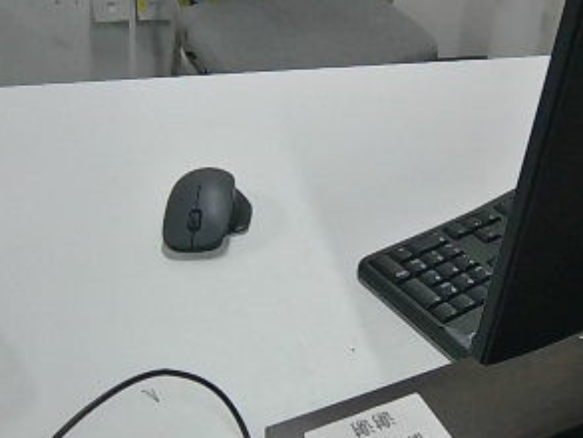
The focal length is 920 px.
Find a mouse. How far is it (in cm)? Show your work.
Position in the image: (205, 210)
Edges: (166, 210), (251, 210)
Size in the image = 251 - 166 = 85 px
True size ~ 7.7 cm
Depth = focal length * true size / size in the image = 920 * 7.7 / 85 = 83.3 cm
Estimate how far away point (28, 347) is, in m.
0.689
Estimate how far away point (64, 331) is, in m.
0.705
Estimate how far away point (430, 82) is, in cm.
107.5
